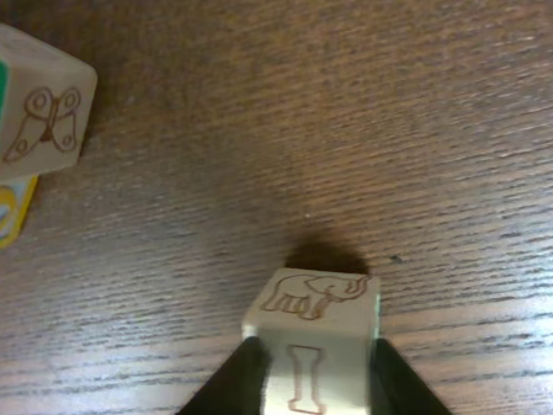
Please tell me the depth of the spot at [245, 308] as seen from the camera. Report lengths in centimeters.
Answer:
Roughly 13.2 centimeters
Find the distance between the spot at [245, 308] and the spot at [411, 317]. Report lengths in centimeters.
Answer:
Roughly 5.3 centimeters
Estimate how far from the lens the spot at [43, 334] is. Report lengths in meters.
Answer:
Roughly 0.152 meters
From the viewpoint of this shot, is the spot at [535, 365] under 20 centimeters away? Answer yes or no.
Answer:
Yes
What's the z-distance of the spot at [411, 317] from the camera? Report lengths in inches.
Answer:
Roughly 4.8 inches
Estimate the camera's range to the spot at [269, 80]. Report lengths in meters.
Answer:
Roughly 0.111 meters
